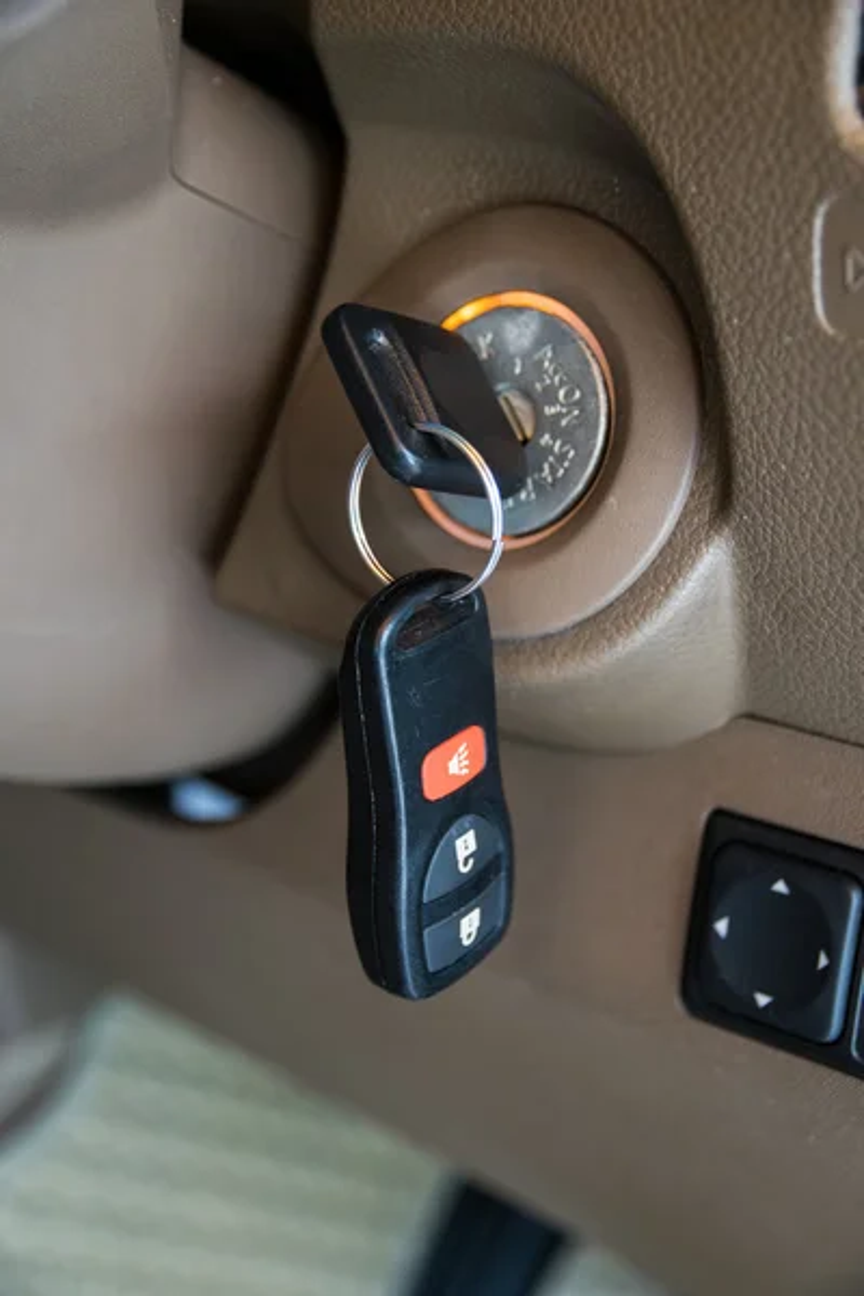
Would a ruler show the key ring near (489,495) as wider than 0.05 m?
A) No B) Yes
A) No
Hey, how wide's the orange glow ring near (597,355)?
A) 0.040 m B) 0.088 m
A) 0.040 m
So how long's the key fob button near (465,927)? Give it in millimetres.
16 mm
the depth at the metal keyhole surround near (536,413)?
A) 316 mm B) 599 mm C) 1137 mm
A) 316 mm
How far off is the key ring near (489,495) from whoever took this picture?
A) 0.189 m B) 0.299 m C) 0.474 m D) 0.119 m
B) 0.299 m
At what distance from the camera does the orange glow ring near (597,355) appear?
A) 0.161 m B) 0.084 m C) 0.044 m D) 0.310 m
D) 0.310 m
